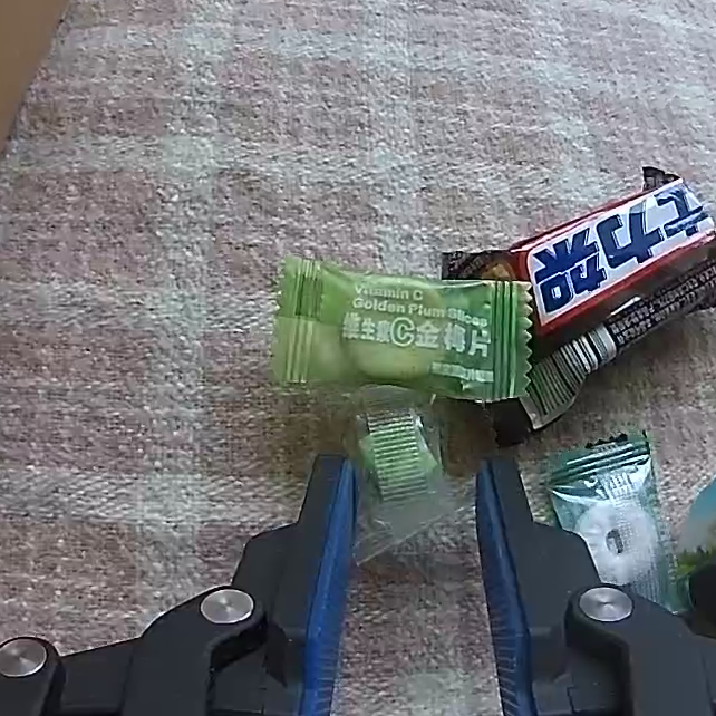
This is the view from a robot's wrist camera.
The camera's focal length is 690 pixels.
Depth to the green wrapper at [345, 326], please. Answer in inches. around 4.9 inches
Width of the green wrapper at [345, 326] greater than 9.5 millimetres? yep
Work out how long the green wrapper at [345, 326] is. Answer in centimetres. around 4.7 centimetres
